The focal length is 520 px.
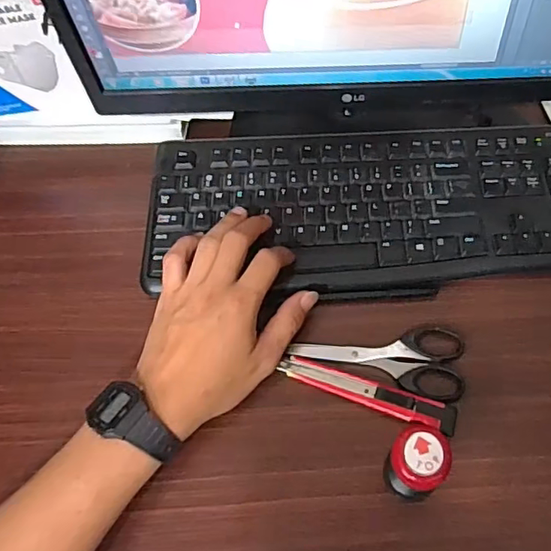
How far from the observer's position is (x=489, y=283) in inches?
16.63

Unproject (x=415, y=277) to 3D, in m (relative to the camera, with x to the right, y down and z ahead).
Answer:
(0.120, 0.001, 0.426)

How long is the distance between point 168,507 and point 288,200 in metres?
0.246

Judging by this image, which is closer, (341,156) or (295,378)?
(295,378)

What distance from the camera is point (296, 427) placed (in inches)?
15.64

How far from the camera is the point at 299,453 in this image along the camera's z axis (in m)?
0.392

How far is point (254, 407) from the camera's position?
0.406 metres

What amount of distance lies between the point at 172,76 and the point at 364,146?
177mm

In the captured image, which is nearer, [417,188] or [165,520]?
[165,520]

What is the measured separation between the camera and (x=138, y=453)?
362mm

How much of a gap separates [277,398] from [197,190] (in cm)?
19.4

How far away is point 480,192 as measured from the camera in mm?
437

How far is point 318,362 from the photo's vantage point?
1.348ft

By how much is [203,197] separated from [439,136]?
22.7cm

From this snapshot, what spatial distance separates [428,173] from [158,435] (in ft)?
0.988

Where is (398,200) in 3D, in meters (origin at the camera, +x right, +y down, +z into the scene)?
(0.112, -0.068, 0.445)

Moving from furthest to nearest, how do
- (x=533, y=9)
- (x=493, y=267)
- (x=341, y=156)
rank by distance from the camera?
(x=341, y=156), (x=493, y=267), (x=533, y=9)

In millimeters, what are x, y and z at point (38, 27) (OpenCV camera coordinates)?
(-187, -202, 434)

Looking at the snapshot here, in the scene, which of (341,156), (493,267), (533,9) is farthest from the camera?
(341,156)

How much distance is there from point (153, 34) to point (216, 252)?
0.171 meters

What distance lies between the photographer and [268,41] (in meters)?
0.389

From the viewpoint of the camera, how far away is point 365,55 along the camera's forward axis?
0.395 m
